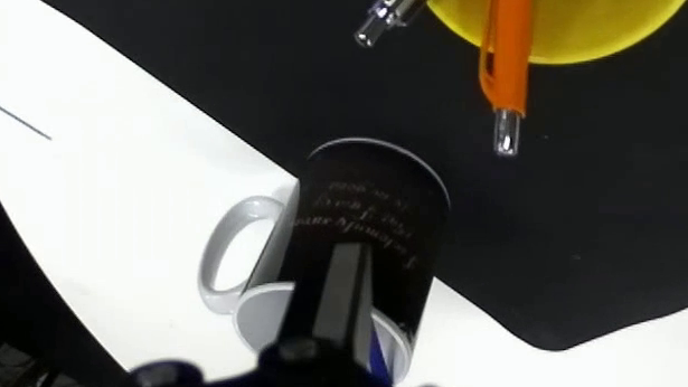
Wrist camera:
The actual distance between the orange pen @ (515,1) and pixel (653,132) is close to 6.5 in.
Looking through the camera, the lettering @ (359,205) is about 15.3 in away.
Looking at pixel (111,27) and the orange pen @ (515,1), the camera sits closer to the orange pen @ (515,1).
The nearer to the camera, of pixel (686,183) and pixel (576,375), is pixel (686,183).
